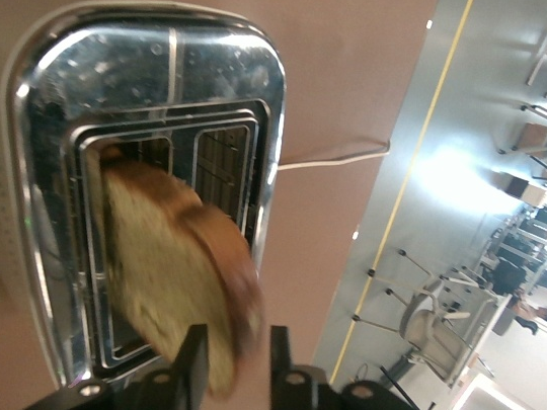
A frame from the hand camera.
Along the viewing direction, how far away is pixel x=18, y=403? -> That's 42.0 cm.
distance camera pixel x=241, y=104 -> The depth is 21.7 cm.
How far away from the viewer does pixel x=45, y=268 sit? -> 18.4 cm, roughly.
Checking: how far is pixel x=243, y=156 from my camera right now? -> The camera is 24.3 cm from pixel x=243, y=156.
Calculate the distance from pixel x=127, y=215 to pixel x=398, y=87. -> My estimate is 63.3 cm.
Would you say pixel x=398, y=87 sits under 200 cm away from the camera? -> yes
